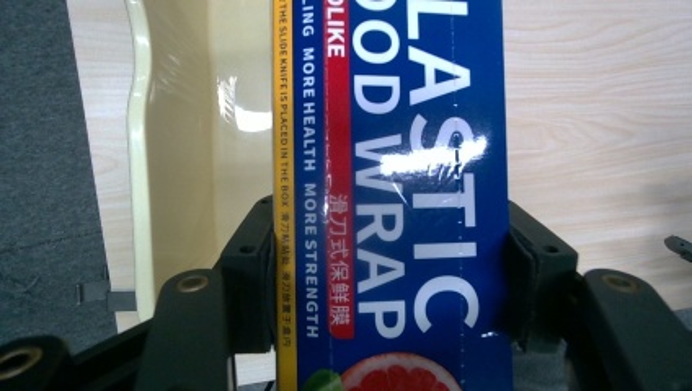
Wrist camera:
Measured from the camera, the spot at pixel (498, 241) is 8.2 centimetres away.
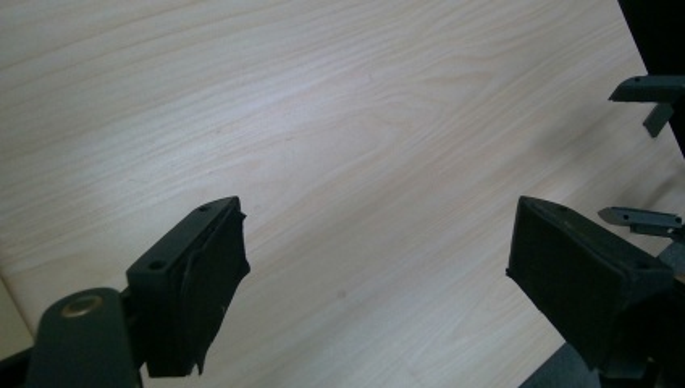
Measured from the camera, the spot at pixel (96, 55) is 20.6 centimetres away.
